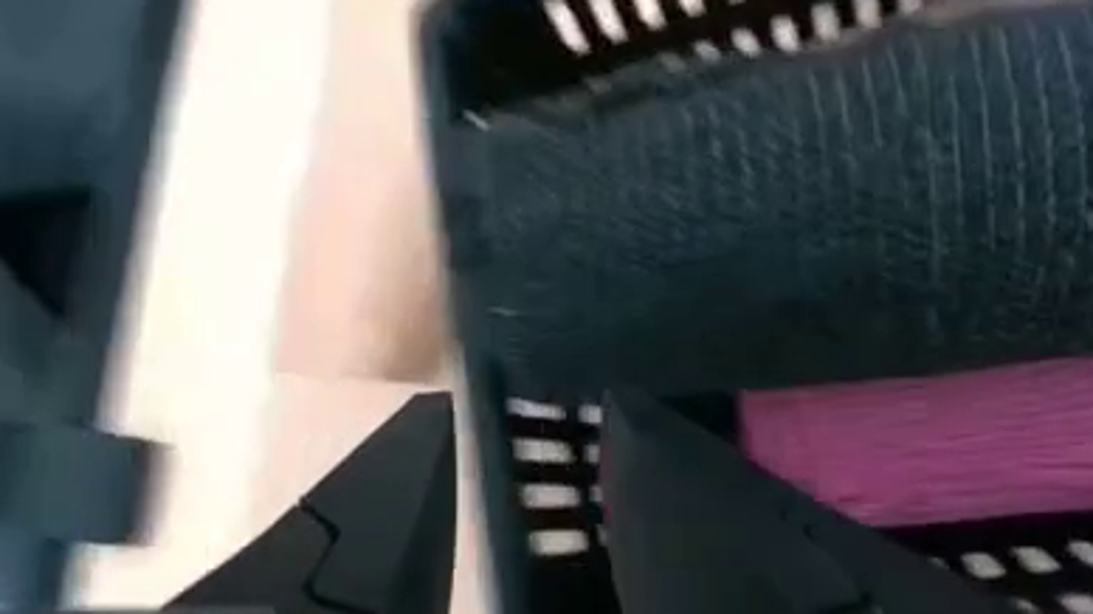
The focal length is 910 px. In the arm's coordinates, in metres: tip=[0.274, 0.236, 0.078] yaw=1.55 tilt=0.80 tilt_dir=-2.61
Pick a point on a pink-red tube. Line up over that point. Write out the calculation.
Pink-red tube: at (1052, 449)
Where the gripper would land: (561, 437)
Offset right in the picture ≈ 0.056 m
Offset up in the picture ≈ -0.003 m
Picture right, in the arm's axes = (cos(yaw), sin(yaw)) = (cos(1.55), sin(1.55)) = (0.021, 1.000)
Picture up, in the arm's axes = (-sin(yaw), cos(yaw)) = (-1.000, 0.021)
Move = offset right × picture right + offset up × picture up = 0.056 × (0.021, 1.000) + (-0.003) × (-1.000, 0.021) = (0.004, 0.056) m
New position = tip + move = (0.274, 0.236) + (0.004, 0.056) = (0.278, 0.292) m
Distance to move = √(0.004² + 0.056²) = 0.056 m
Lined up to begin with (within 0.02 m)? 0.056 ≥ 0.02, so no
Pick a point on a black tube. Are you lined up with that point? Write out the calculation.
Black tube: at (939, 181)
Where the gripper would land: (561, 437)
Offset right in the picture ≈ 0.048 m
Offset up in the picture ≈ 0.022 m
Picture right, in the arm's axes = (cos(yaw), sin(yaw)) = (cos(1.55), sin(1.55)) = (0.021, 1.000)
Picture up, in the arm's axes = (-sin(yaw), cos(yaw)) = (-1.000, 0.021)
Move = offset right × picture right + offset up × picture up = 0.048 × (0.021, 1.000) + 0.022 × (-1.000, 0.021) = (-0.021, 0.048) m
New position = tip + move = (0.274, 0.236) + (-0.021, 0.048) = (0.253, 0.284) m
Distance to move = √((-0.021)² + 0.048²) = 0.052 m
Lined up (within 0.02 m)? 0.052 ≥ 0.02, so no
